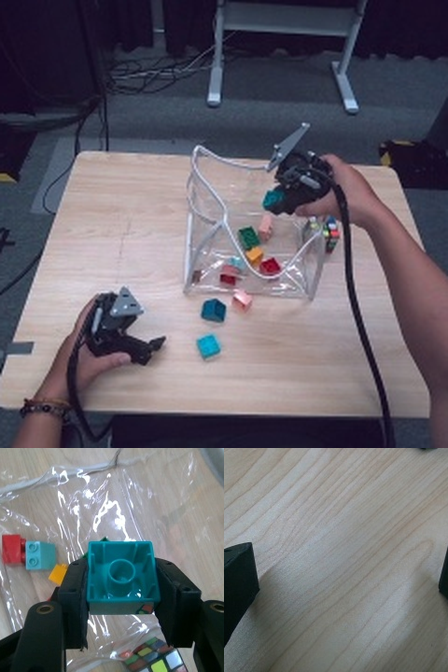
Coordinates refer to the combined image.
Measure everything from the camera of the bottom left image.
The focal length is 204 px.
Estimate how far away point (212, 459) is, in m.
0.077
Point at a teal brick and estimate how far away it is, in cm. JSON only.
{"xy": [122, 576], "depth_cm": 10.6}
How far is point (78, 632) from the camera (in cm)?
7.6
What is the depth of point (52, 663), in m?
0.048
